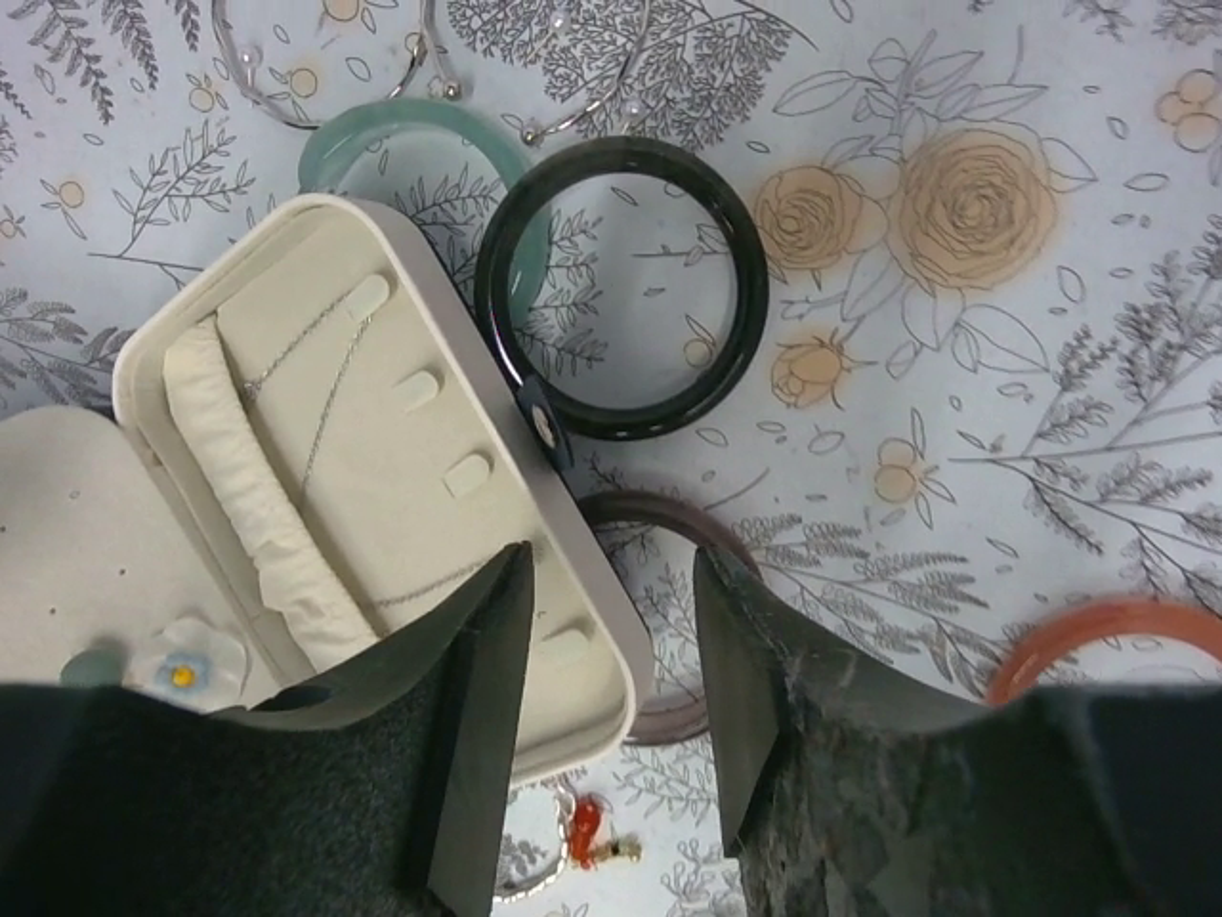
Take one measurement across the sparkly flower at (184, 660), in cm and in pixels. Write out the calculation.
Physical span ≈ 2.8 cm
Edge pixels: (144, 644), (241, 683)
Span in pixels = √((241 - 144)² + (683 - 644)²) = 105 px
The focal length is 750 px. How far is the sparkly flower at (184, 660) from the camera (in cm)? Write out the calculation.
Distance from the camera = focal length × physical span / span in pixels = 750 × 2.8 / 105 = 20.0 cm
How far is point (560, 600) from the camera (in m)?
0.194
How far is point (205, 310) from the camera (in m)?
0.205
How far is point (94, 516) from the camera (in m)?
0.205
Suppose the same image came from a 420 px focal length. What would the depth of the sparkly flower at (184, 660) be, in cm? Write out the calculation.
Distance from the camera = focal length × physical span / span in pixels = 420 × 2.8 / 105 = 11.2 cm
